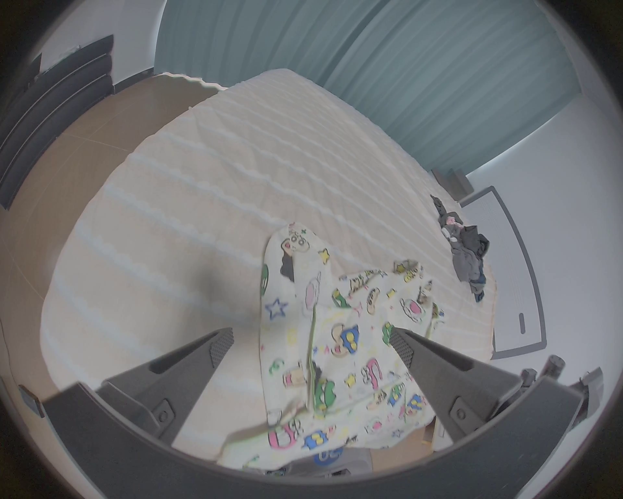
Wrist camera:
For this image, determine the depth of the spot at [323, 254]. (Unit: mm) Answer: 261
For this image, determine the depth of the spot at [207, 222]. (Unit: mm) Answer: 216
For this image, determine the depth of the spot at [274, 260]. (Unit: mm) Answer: 220
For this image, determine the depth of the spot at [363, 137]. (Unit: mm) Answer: 663
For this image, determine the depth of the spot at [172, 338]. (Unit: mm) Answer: 140
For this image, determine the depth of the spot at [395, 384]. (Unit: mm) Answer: 256
